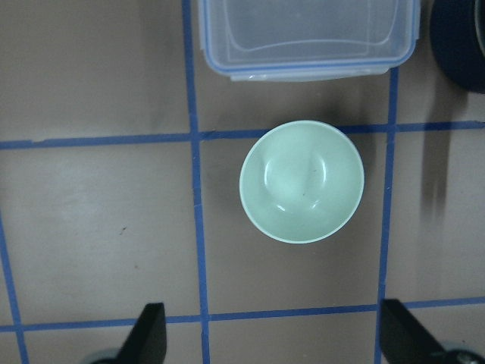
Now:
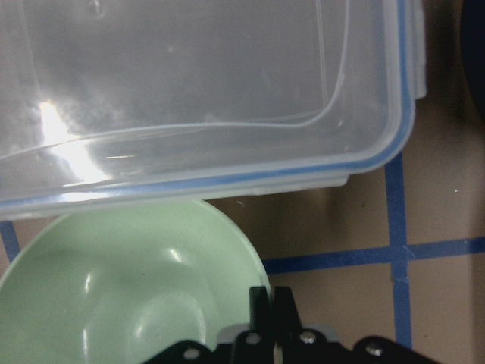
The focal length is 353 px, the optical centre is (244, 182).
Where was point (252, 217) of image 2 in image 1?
[324, 103]
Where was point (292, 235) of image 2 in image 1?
[342, 114]
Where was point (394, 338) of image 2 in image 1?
[384, 174]
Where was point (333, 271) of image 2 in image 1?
[359, 135]
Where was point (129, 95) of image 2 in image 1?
[273, 33]
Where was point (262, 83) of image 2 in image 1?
[338, 35]
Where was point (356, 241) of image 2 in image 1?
[372, 120]
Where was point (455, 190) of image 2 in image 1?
[420, 98]
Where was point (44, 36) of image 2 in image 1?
out of view
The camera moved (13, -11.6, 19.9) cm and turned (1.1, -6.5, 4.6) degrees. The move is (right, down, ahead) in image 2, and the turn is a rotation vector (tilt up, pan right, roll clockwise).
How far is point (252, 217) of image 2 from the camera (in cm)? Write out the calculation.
Match in image 1: (324, 103)
Lens distortion: small
With the camera's turn undone = (324, 103) rotated by (-1.1, 6.5, -4.6) degrees = (360, 100)
Parallax in y = 100 - 217 = -117 px
Pixels from centre = 100 - 182 = -82 px
Depth = (focal length × move down - pixels from centre × move ahead) / parallax = (353 × (-11.6) - (-82) × 19.9) / (-117) = (-4094.8 - (-1631.8)) / (-117) = -2463 / (-117) = 21.1 cm
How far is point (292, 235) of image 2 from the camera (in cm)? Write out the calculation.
Match in image 1: (342, 114)
Lens distortion: small
With the camera's turn undone = (342, 114) rotated by (-1.1, 6.5, -4.6) degrees = (380, 109)
Parallax in y = 109 - 235 = -126 px
Pixels from centre = 109 - 182 = -73 px
Depth = (focal length × move down - pixels from centre × move ahead) / parallax = (353 × (-11.6) - (-73) × 19.9) / (-126) = (-4094.8 - (-1452.7)) / (-126) = -2642.1 / (-126) = 21.0 cm
